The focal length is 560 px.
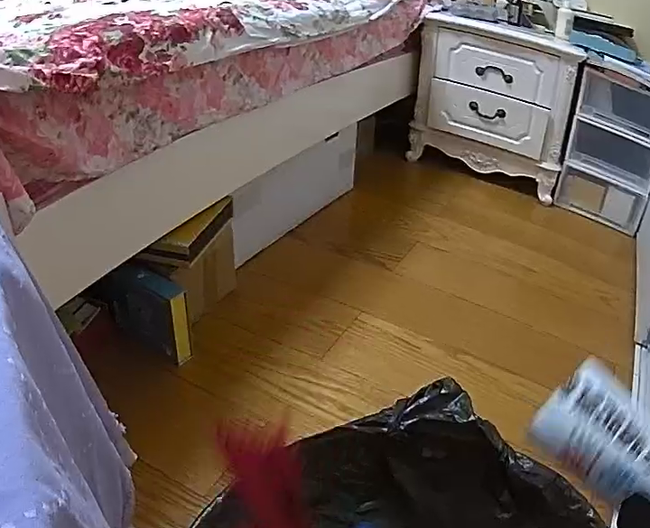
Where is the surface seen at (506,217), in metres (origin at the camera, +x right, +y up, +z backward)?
(0.566, 0.164, -1.676)

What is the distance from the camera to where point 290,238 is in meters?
1.44

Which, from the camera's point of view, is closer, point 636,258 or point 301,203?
point 301,203

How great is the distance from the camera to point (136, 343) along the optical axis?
1042 mm

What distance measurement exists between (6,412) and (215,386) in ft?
2.75

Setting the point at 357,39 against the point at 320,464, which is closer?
the point at 320,464

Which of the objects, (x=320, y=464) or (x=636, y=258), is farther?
(x=636, y=258)

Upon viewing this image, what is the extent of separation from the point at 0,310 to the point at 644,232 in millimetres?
1786

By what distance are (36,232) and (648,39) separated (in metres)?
2.06

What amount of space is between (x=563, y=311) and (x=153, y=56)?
3.487 feet

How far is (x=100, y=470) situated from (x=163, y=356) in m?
0.72

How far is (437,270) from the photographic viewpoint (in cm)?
137.4

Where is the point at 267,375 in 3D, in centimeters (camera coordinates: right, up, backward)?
(-10.6, -20.6, -100.7)

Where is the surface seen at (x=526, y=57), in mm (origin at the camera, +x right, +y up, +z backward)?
(643, 684, -1606)

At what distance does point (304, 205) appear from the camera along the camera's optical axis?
1.47 meters

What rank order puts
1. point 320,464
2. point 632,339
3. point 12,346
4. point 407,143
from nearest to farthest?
point 12,346 → point 320,464 → point 632,339 → point 407,143

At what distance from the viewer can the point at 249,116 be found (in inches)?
42.35

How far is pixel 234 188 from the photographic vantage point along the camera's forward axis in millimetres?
1116

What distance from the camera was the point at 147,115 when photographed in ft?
2.67

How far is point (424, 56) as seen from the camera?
5.791ft

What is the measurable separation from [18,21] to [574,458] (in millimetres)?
991

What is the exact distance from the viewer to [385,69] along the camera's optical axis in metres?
1.62

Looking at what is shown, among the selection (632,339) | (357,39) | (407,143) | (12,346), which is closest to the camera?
(12,346)
